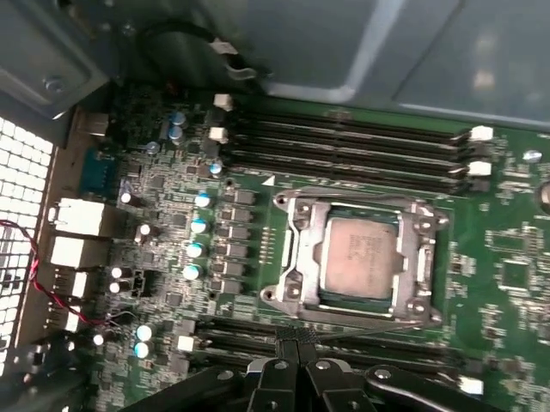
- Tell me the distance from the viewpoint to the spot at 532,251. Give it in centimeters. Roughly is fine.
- Relative to the camera, the spot at 532,251 sits at a depth of 20 cm.
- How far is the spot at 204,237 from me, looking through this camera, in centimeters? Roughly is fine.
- Relative to the camera, the spot at 204,237 sits at a depth of 20 cm.
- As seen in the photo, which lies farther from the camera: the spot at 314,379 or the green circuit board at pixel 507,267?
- Looking at the spot at 314,379 and the green circuit board at pixel 507,267, the one further back is the green circuit board at pixel 507,267.
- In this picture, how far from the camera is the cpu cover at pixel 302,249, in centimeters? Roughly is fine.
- The cpu cover at pixel 302,249 lies at roughly 19 cm from the camera.
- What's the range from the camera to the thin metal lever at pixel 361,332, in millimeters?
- The thin metal lever at pixel 361,332 has a depth from the camera of 190 mm.
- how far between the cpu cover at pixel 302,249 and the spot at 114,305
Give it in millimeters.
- The vector from the cpu cover at pixel 302,249 to the spot at 114,305 has a length of 112 mm.
